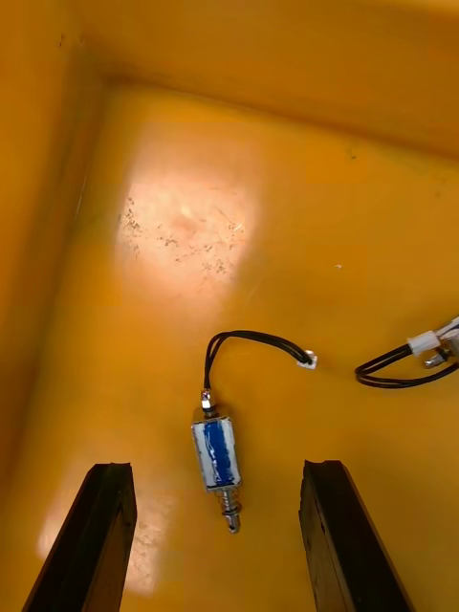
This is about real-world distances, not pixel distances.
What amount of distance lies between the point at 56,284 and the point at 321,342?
0.117 meters

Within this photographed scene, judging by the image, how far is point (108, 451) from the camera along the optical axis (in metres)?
0.166

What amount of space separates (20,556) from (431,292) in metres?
0.216

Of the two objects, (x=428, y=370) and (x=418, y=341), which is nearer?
(x=418, y=341)

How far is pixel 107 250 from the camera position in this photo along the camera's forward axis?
165 millimetres

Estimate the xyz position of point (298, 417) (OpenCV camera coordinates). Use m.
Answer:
(0.033, 0.051, 0.159)

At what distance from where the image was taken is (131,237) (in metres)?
0.164

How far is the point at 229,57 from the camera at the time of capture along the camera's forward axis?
13.0 centimetres

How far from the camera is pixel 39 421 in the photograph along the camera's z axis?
0.168 meters

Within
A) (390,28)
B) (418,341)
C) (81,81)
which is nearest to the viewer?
(390,28)

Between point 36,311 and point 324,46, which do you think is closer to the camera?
point 324,46

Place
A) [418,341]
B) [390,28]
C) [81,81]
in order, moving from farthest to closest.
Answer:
[81,81], [418,341], [390,28]

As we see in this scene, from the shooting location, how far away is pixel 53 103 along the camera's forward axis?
13.5 centimetres

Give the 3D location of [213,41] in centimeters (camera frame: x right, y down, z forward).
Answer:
(-0.2, -8.5, 12.4)

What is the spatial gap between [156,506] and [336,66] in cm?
18.5

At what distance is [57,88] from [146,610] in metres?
0.219

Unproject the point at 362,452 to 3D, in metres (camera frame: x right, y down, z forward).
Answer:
(0.060, 0.066, 0.157)

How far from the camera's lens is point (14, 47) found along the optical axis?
0.111 metres

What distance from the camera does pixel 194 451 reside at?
16.3cm

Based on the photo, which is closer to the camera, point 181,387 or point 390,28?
point 390,28

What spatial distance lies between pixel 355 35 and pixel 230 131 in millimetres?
64

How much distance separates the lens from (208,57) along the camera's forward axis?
0.133 metres
